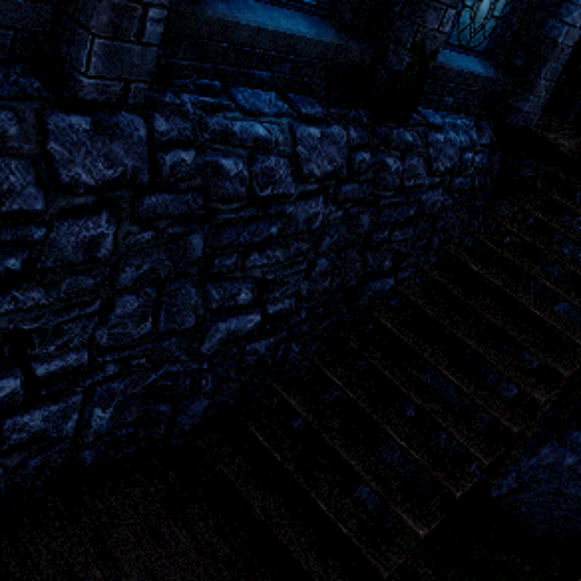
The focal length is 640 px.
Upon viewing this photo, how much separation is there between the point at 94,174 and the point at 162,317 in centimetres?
147

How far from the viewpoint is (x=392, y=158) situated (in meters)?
6.26

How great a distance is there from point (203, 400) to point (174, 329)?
34.6 inches

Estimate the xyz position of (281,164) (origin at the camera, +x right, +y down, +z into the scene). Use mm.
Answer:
(-48, -1052, 5184)

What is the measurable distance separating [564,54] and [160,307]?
6.04 metres

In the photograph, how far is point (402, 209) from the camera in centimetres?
669

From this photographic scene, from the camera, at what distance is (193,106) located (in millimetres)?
4761

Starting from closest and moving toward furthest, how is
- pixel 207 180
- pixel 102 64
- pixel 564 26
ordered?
1. pixel 102 64
2. pixel 207 180
3. pixel 564 26

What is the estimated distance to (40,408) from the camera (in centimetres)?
481

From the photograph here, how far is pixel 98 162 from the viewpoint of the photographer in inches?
160

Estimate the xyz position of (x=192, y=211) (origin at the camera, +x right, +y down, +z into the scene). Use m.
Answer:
(-0.69, -0.60, 4.82)

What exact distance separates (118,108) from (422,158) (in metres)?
3.45

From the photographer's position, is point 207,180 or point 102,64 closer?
point 102,64

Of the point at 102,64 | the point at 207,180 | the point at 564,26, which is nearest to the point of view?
the point at 102,64

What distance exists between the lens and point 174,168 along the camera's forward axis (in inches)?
179

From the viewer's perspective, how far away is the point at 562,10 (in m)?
7.29

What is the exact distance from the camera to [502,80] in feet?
24.6

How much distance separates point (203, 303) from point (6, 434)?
159cm

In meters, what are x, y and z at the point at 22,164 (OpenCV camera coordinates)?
(-1.47, -0.74, 3.83)

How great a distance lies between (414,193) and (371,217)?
649 millimetres

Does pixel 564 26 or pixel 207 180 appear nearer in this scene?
pixel 207 180

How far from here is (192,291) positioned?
524cm
